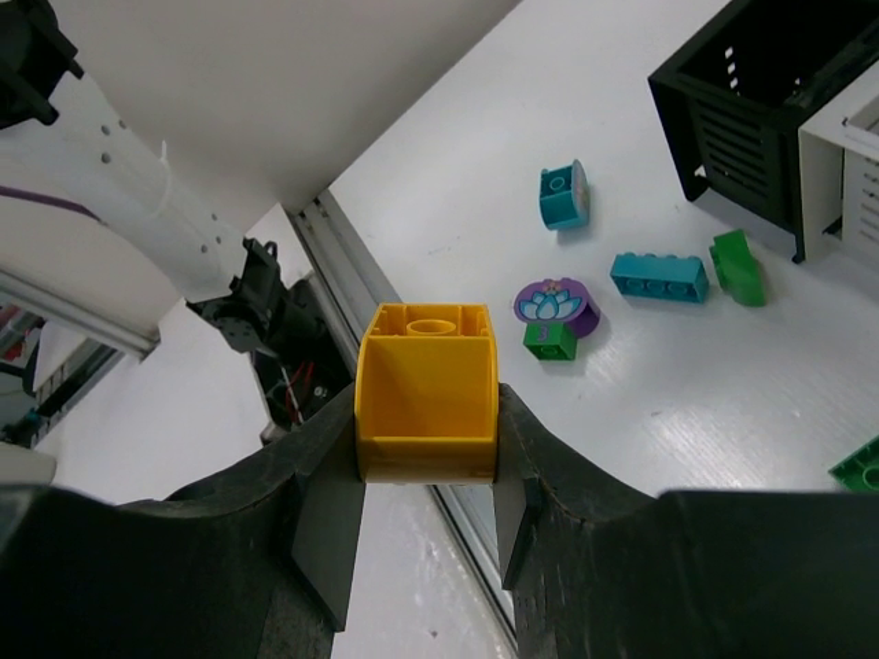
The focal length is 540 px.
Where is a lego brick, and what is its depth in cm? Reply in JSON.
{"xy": [664, 278], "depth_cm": 38.8}
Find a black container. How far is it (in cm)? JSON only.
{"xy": [767, 62], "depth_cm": 36.9}
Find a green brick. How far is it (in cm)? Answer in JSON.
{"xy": [856, 472], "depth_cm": 28.7}
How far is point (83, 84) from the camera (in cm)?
35.3
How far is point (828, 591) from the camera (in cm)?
3.0
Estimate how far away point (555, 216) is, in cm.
47.3
